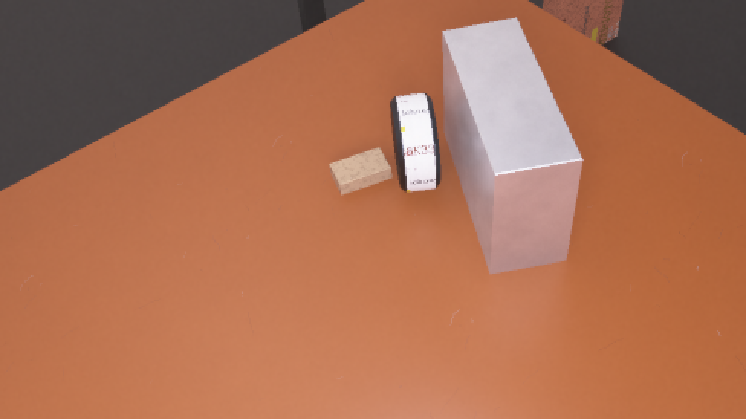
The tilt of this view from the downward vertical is 41°.
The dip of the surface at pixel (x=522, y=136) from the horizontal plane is 0°.
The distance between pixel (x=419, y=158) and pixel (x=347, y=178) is 3 inches.
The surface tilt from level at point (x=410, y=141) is 43°.
